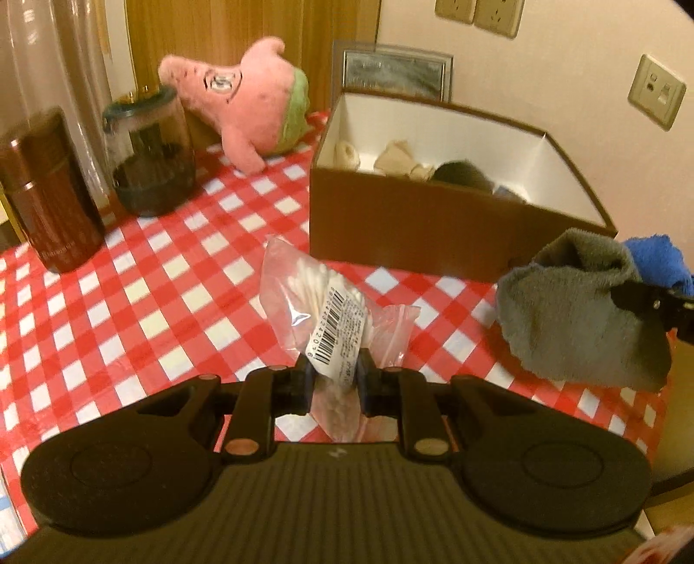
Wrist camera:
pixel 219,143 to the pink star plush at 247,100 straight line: 15.0 centimeters
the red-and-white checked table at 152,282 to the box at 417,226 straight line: 28.6 centimeters
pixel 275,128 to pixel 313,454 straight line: 44.6 centimeters
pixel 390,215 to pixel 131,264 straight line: 30.0 centimeters
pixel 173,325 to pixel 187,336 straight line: 2.1 centimeters
